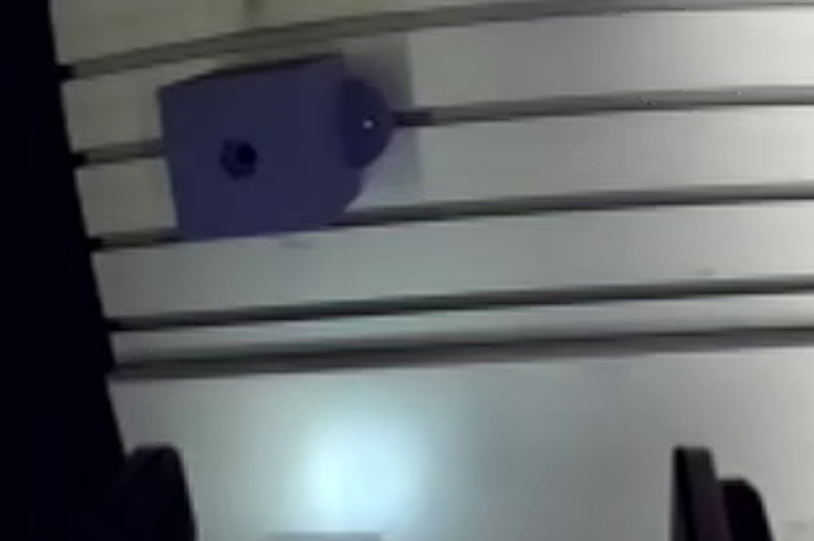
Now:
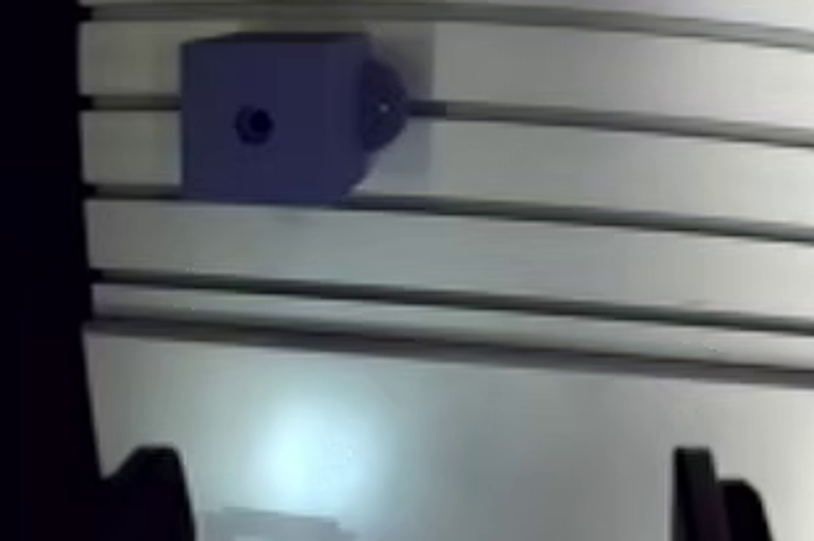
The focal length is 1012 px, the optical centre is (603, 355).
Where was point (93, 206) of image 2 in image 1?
[100, 258]
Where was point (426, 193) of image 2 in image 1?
[421, 200]
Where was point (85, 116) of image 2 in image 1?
[79, 172]
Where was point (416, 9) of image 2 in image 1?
[386, 22]
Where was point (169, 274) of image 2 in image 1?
[183, 314]
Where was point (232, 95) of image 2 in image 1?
[214, 132]
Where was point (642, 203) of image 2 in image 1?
[636, 182]
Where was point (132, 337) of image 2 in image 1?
[155, 381]
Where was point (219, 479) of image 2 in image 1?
[258, 507]
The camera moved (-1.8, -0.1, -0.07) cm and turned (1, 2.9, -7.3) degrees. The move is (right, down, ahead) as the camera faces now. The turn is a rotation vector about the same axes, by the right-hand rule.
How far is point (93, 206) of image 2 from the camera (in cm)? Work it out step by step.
Match in image 1: (100, 258)
Lens distortion: too large to triangulate
Depth by eye ≈ 51.1 cm
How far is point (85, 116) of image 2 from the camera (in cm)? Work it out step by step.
Match in image 1: (79, 172)
Lens distortion: too large to triangulate
Depth by eye ≈ 49.3 cm
